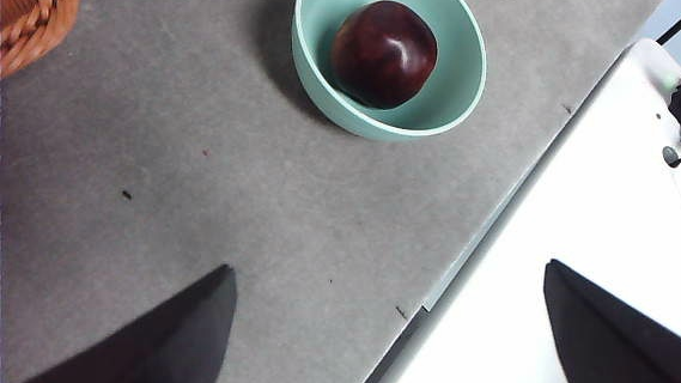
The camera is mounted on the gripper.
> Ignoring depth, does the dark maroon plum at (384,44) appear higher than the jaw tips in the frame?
yes
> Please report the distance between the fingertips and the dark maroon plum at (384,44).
195 millimeters
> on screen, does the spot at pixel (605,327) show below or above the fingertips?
below
